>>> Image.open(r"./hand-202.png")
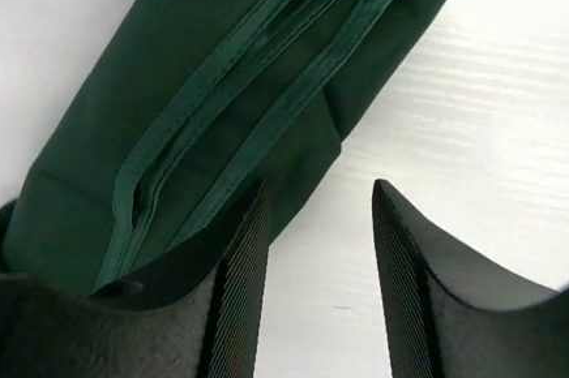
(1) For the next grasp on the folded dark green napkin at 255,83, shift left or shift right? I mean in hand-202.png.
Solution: left
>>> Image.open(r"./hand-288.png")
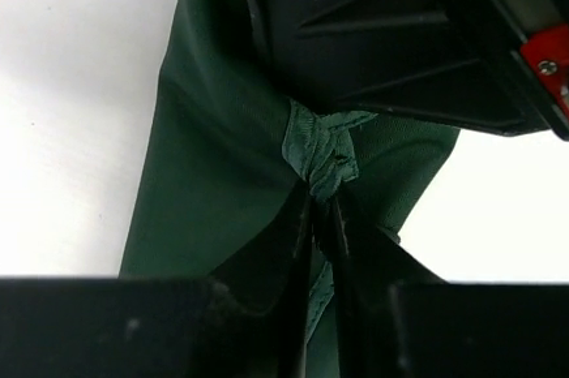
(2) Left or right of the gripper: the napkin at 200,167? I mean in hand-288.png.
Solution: left
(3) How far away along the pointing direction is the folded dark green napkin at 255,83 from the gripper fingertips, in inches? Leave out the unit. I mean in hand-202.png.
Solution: 1.7
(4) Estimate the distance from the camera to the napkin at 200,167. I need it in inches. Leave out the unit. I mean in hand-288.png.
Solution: 6.0
